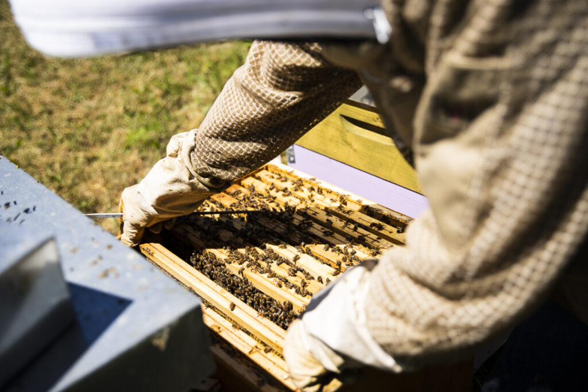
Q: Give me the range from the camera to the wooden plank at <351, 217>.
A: 1.075 m, roughly.
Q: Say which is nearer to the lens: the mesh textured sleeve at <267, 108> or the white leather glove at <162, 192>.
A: The mesh textured sleeve, by the look of it.
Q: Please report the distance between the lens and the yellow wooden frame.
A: Approximately 1.122 m.
